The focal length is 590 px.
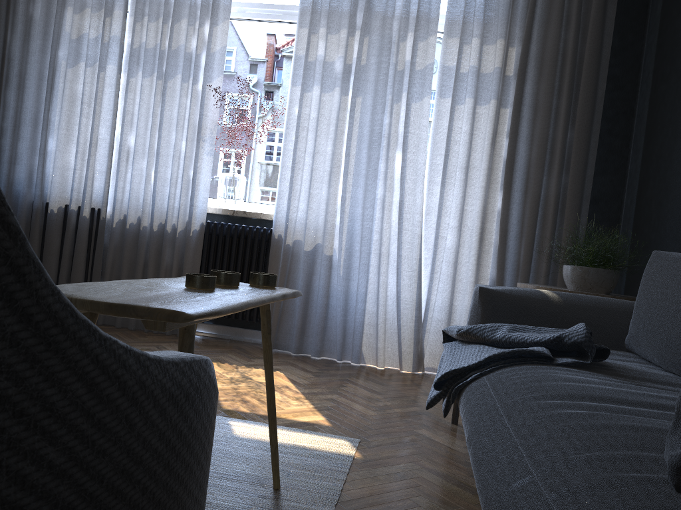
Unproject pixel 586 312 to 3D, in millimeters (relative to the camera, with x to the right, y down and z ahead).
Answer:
(926, 181, 2222)

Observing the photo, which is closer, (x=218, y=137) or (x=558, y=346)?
(x=558, y=346)

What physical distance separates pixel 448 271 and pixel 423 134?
82 centimetres

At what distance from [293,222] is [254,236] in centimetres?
31

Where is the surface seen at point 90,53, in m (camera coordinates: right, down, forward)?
(-1.61, -1.36, 3.79)

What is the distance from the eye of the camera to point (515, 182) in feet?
11.1

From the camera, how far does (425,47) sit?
345 cm

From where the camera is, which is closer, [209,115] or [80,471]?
[80,471]

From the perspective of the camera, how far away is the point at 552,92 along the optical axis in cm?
333

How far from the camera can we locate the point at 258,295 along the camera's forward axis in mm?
1273

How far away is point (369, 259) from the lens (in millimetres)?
3488

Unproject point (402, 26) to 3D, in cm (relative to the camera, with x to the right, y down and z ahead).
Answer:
(36, -139, 344)

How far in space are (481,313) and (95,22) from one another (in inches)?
123

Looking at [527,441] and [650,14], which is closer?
[527,441]

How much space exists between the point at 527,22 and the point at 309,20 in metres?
1.27

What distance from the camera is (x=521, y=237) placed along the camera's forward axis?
3412 mm

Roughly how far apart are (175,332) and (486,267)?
1.96m

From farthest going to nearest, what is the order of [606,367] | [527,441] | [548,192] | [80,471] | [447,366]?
[548,192] > [447,366] > [606,367] > [527,441] > [80,471]

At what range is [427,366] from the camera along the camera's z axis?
11.5 ft

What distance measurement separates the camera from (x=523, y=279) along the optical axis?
11.0 feet

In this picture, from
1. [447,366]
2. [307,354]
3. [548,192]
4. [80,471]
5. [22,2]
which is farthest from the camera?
[22,2]

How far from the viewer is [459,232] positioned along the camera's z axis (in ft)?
11.2

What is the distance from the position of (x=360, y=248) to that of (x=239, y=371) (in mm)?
1045
